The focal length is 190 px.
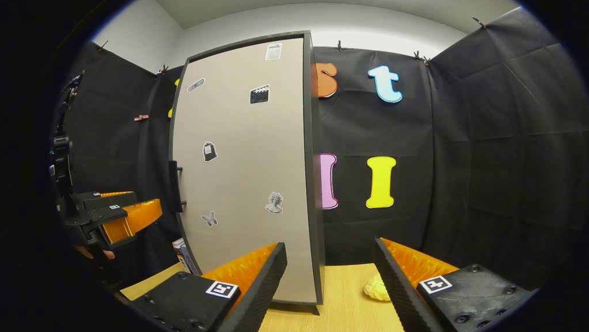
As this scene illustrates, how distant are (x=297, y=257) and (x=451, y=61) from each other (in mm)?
1076

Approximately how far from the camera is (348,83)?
0.78 m

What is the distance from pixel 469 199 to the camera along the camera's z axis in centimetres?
45.8

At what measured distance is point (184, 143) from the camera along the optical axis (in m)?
0.42

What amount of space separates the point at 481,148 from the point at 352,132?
1.834ft

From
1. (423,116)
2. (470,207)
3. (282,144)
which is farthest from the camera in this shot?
(423,116)

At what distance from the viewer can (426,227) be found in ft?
2.32

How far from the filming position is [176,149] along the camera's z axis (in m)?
0.43

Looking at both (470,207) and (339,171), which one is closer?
(470,207)

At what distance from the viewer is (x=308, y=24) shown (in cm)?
92.7

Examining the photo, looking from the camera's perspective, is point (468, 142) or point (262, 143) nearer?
point (262, 143)

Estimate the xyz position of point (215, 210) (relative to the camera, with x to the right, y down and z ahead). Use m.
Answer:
(-0.194, 0.121, 0.411)

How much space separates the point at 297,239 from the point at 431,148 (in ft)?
2.60

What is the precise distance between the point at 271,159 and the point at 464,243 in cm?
78.0

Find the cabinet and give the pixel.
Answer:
(247, 166)

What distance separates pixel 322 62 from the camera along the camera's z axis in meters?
0.81

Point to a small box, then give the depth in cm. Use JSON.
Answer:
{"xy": [184, 256], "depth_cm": 48.3}

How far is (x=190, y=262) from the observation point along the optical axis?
482 millimetres

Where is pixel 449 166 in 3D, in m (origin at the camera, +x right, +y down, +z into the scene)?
(0.661, 0.007, 0.600)

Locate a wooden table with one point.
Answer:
(334, 323)
